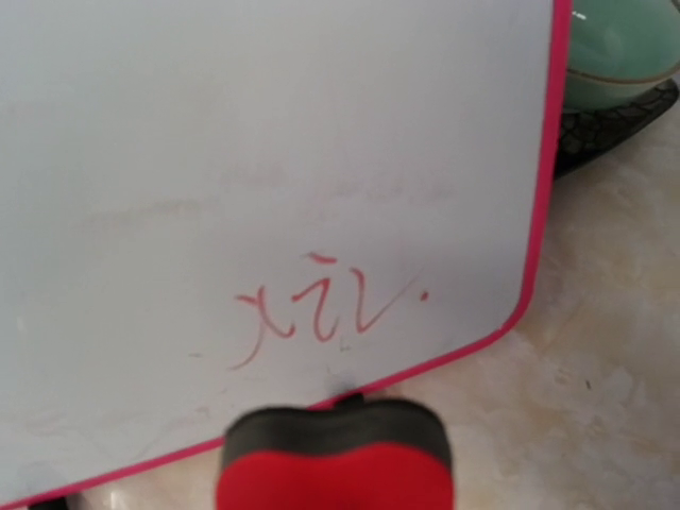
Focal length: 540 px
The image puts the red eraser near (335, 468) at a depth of 70 mm.
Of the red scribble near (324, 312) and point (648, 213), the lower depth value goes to the red scribble near (324, 312).
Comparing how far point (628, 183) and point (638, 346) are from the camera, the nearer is point (638, 346).
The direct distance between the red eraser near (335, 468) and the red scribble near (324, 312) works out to 119 mm.
